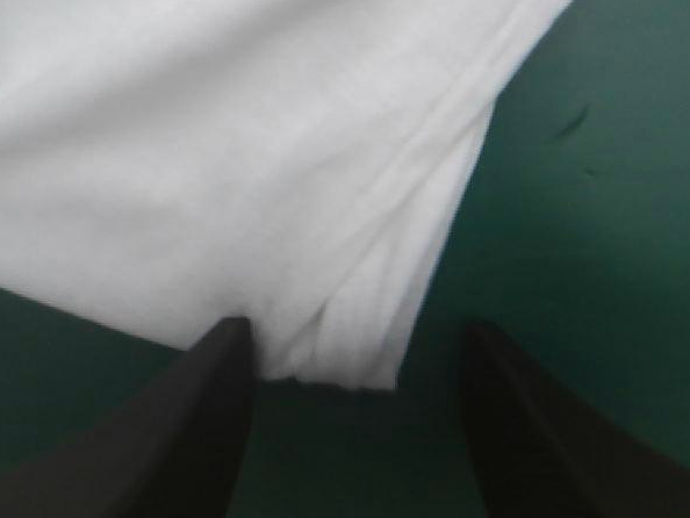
<question>what's the side-to-side gap from the fingers to the T-shirt located at (x=215, y=135)
Measure in cm.</question>
<answer>left: 2.8 centimeters</answer>
<question>how far in front of the tool tip is the T-shirt located at (x=215, y=135), along the approach
Measure in cm.</question>
<answer>0.8 centimeters</answer>
